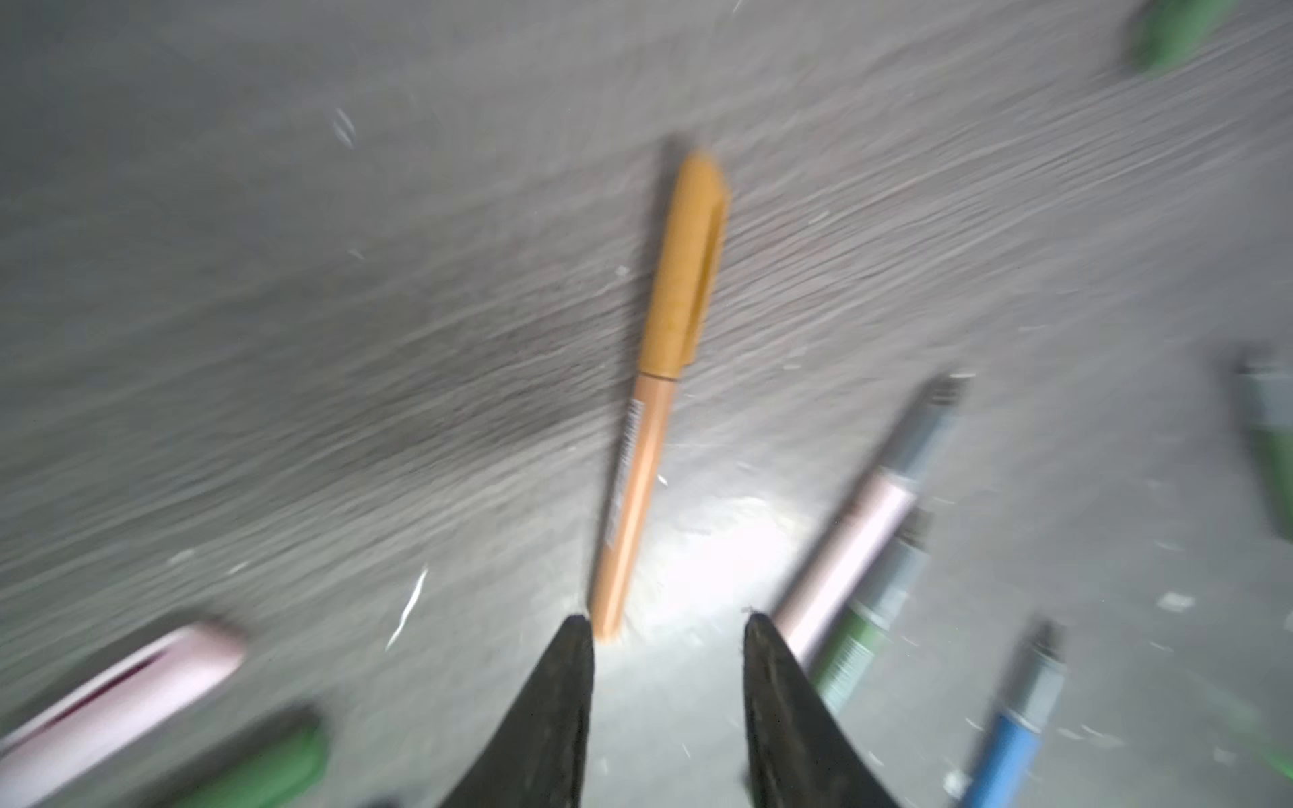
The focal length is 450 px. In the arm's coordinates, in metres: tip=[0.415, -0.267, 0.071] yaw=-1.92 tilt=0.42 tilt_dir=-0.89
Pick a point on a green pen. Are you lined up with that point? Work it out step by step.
Green pen: pixel (859, 632)
Where the gripper would land: (624, 547)
Error right in the image ≈ 0.087 m
Error up in the image ≈ -0.042 m
Image right, in the arm's axes = (cos(yaw), sin(yaw)) = (cos(-1.92), sin(-1.92)) = (-0.342, -0.940)
Image up, in the arm's axes = (-sin(yaw), cos(yaw)) = (0.940, -0.342)
Move = error right × image right + error up × image up = 0.087 × (-0.342, -0.940) + (-0.042) × (0.940, -0.342) = (-0.069, -0.067) m
Target = tip + move = (0.415, -0.267) + (-0.069, -0.067) = (0.346, -0.334) m
Distance to move = √((-0.069)² + (-0.067)²) = 0.096 m
Lined up (within 0.02 m)? 0.096 ≥ 0.02, so no
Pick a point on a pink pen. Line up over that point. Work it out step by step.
Pink pen: pixel (168, 675)
Where the gripper would land: (624, 547)
Error right in the image ≈ -0.117 m
Error up in the image ≈ -0.020 m
Image right, in the arm's axes = (cos(yaw), sin(yaw)) = (cos(-1.92), sin(-1.92)) = (-0.342, -0.940)
Image up, in the arm's axes = (-sin(yaw), cos(yaw)) = (0.940, -0.342)
Move = error right × image right + error up × image up = -0.117 × (-0.342, -0.940) + (-0.020) × (0.940, -0.342) = (0.021, 0.117) m
Target = tip + move = (0.415, -0.267) + (0.021, 0.117) = (0.436, -0.150) m
Distance to move = √(0.021² + 0.117²) = 0.119 m
Already lined up (within 0.02 m)? 0.119 ≥ 0.02, so no
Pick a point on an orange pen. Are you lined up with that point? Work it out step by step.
Orange pen: pixel (698, 211)
Where the gripper would land: (624, 547)
Error right in the image ≈ 0.020 m
Error up in the image ≈ 0.092 m
Image right, in the arm's axes = (cos(yaw), sin(yaw)) = (cos(-1.92), sin(-1.92)) = (-0.342, -0.940)
Image up, in the arm's axes = (-sin(yaw), cos(yaw)) = (0.940, -0.342)
Move = error right × image right + error up × image up = 0.020 × (-0.342, -0.940) + 0.092 × (0.940, -0.342) = (0.080, -0.050) m
Target = tip + move = (0.415, -0.267) + (0.080, -0.050) = (0.495, -0.317) m
Distance to move = √(0.080² + (-0.050)²) = 0.094 m
Lined up (within 0.02 m)? 0.094 ≥ 0.02, so no
